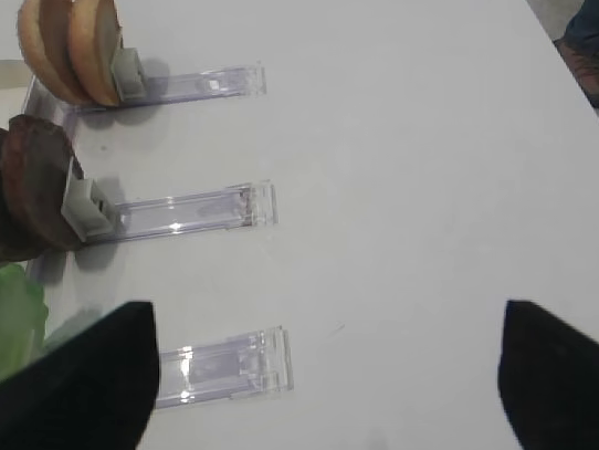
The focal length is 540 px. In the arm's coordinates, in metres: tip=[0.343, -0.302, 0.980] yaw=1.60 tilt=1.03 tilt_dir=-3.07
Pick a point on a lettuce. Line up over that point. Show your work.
Lettuce: pixel (3, 318)
Where the gripper would land: below the image
Gap right in the image ~ -0.176 m
Gap up in the image ~ 0.076 m
Image right, in the arm's axes = (cos(yaw), sin(yaw)) = (cos(1.60), sin(1.60)) = (-0.029, 1.000)
Image up, in the arm's axes = (-sin(yaw), cos(yaw)) = (-1.000, -0.029)
Move = gap right * image right + gap up * image up = -0.176 * (-0.029, 1.000) + 0.076 * (-1.000, -0.029) = (-0.071, -0.178) m
New position = tip + move = (0.343, -0.302) + (-0.071, -0.178) = (0.272, -0.480) m
Distance to move = sqrt((-0.071)**2 + (-0.178)**2) = 0.192 m
Lined up before the move (within 0.02 m)? 0.192 >= 0.02, so no
